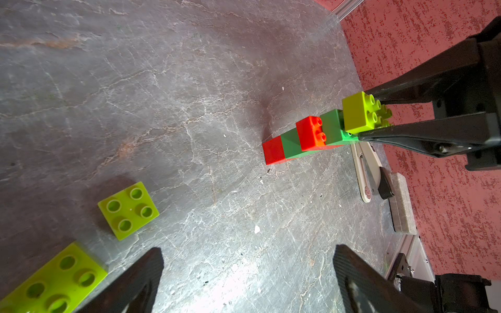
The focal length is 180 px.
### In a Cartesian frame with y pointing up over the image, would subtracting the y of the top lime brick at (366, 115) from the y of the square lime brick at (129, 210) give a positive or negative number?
negative

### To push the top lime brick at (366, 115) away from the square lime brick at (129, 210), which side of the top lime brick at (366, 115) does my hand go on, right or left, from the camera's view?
left

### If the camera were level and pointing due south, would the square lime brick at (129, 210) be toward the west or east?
east

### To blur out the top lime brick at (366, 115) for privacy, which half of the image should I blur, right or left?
right

